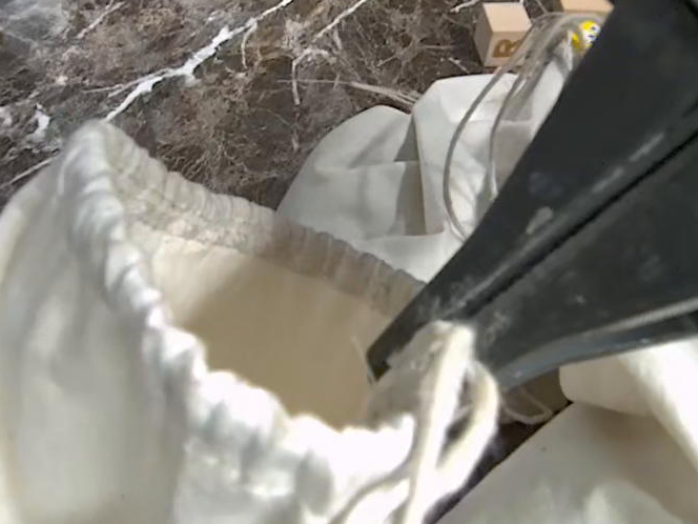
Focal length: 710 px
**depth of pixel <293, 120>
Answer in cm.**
45.5 cm

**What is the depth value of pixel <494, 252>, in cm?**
11.5 cm

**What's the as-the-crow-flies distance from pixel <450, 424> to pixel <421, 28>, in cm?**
45.3 cm

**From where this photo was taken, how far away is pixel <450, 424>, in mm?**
110 mm

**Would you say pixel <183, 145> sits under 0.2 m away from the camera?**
nope

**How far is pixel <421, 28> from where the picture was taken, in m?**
0.521 m

